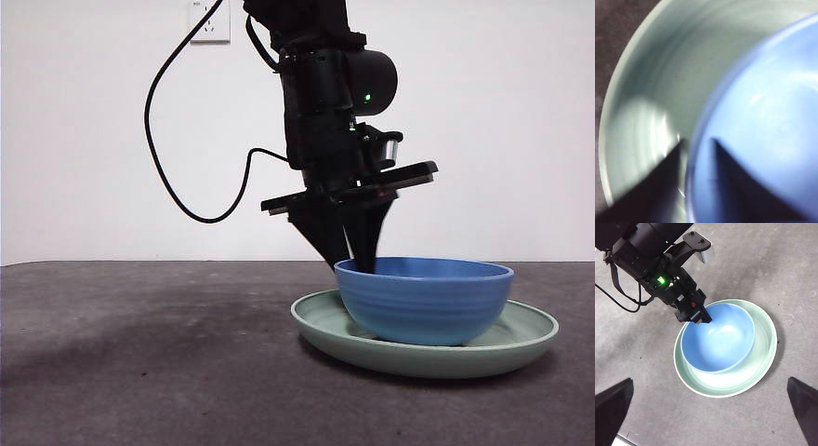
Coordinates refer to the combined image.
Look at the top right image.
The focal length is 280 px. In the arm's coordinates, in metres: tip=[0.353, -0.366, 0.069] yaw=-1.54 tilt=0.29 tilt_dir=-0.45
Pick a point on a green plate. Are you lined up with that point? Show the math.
Green plate: at (658, 91)
Going straight down, the gripper lands at: (692, 125)
Gap right in the picture ~ -0.018 m
Gap up in the picture ~ 0.019 m
Picture right, in the arm's axes = (cos(yaw), sin(yaw)) = (cos(-1.54), sin(-1.54)) = (0.031, -1.000)
Picture up, in the arm's axes = (-sin(yaw), cos(yaw)) = (1.000, 0.031)
Move = gap right * picture right + gap up * picture up = -0.018 * (0.031, -1.000) + 0.019 * (1.000, 0.031) = (0.018, 0.019) m
New position = tip + move = (0.353, -0.366) + (0.018, 0.019) = (0.371, -0.347) m
Length of the move = sqrt(0.018**2 + 0.019**2) = 0.026 m
Lined up (within 0.02 m)? 0.026 >= 0.02, so no
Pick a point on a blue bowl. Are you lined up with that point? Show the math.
Blue bowl: at (793, 121)
Going straight down, the gripper lands at: (692, 125)
Gap right in the picture ~ 0.067 m
Gap up in the picture ~ -0.004 m
Picture right, in the arm's axes = (cos(yaw), sin(yaw)) = (cos(-1.54), sin(-1.54)) = (0.031, -1.000)
Picture up, in the arm's axes = (-sin(yaw), cos(yaw)) = (1.000, 0.031)
Move = gap right * picture right + gap up * picture up = 0.067 * (0.031, -1.000) + (-0.004) * (1.000, 0.031) = (-0.002, -0.067) m
New position = tip + move = (0.353, -0.366) + (-0.002, -0.067) = (0.351, -0.433) m
Length of the move = sqrt((-0.002)**2 + (-0.067)**2) = 0.067 m
Lined up (within 0.02 m)? 0.067 >= 0.02, so no
